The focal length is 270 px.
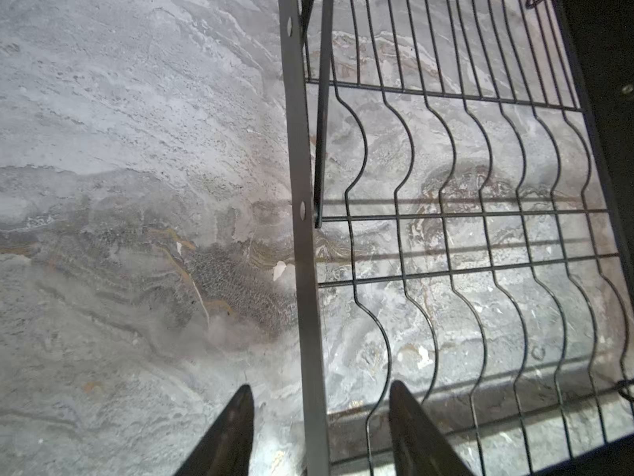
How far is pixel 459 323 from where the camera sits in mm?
197

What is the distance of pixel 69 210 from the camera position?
0.155m

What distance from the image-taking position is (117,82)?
0.176 metres

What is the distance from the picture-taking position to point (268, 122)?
0.639 feet

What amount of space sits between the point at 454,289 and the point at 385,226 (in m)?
0.070

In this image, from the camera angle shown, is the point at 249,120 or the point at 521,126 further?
the point at 521,126

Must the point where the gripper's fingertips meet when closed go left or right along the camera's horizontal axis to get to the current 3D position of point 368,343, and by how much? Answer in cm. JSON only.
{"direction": "right", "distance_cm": 3.4}

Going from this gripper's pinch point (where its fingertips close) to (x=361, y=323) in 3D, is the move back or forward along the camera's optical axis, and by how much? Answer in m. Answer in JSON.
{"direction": "forward", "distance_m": 0.088}

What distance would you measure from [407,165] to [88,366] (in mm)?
239

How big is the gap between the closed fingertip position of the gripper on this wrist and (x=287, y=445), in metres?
0.090

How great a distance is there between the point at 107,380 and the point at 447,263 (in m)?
0.230

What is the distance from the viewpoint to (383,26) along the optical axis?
23.6cm

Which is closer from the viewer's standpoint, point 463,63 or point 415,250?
point 415,250

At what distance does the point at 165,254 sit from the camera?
0.532 feet

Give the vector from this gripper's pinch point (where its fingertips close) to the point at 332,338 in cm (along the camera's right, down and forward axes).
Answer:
(1.0, 0.8, 8.1)

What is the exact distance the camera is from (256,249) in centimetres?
17.5

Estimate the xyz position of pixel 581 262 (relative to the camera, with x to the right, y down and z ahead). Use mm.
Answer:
(238, 21, 235)

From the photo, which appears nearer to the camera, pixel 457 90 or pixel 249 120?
pixel 249 120

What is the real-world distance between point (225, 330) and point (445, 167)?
205 mm

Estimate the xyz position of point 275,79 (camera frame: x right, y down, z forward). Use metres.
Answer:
(-0.031, -0.110, 0.203)

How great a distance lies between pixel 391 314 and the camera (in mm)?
187

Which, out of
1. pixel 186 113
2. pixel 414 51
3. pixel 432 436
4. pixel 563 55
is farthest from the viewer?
pixel 563 55

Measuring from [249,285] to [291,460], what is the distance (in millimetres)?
100

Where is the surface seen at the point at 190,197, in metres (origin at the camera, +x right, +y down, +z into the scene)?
(-0.080, -0.024, 0.172)

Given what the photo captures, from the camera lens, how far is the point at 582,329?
0.725ft

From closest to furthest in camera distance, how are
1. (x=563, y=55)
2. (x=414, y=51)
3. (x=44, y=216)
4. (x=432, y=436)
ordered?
1. (x=432, y=436)
2. (x=44, y=216)
3. (x=414, y=51)
4. (x=563, y=55)

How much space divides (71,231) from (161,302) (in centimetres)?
6.2
